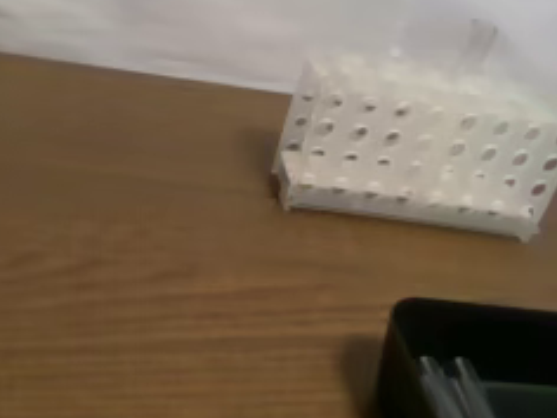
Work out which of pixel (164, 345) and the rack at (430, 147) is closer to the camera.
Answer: Pixel (164, 345).
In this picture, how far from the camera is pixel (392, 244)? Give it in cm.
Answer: 49.8cm.
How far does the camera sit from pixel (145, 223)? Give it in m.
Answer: 0.443m.
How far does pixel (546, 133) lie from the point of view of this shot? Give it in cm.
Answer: 50.9cm.
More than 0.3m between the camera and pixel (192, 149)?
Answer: Yes.
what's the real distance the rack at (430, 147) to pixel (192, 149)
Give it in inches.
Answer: 6.3in.
